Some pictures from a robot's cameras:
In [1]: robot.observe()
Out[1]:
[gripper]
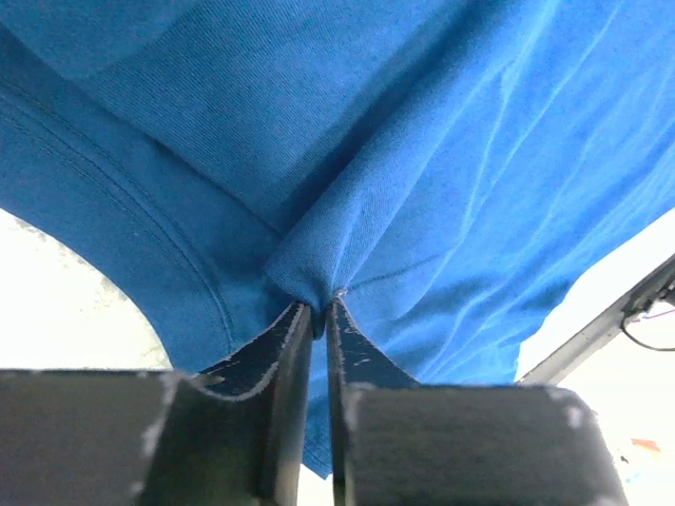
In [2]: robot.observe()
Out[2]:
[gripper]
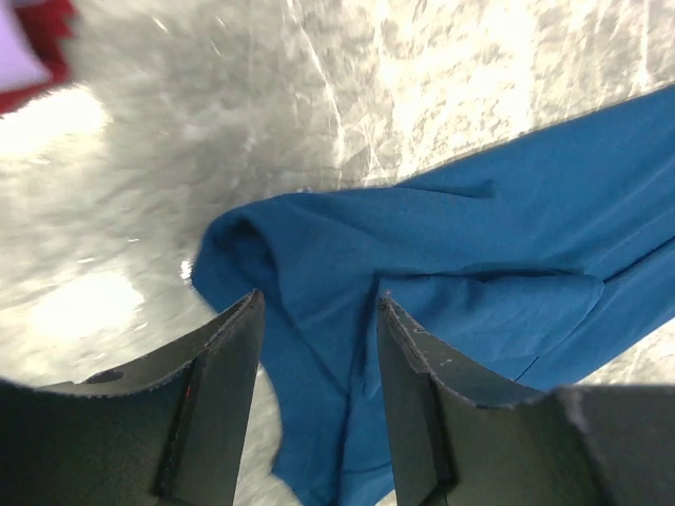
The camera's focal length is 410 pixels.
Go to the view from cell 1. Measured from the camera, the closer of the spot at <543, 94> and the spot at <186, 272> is the spot at <186, 272>.
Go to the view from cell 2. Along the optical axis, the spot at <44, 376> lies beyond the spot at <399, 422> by 3.5 inches.
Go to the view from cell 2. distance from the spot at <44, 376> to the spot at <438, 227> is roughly 8.3 inches
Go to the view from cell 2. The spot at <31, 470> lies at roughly 1.7 inches from the camera.
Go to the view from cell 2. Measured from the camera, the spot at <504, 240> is 10.4 inches away.
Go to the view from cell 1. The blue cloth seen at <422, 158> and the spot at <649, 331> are 26.7 inches apart.
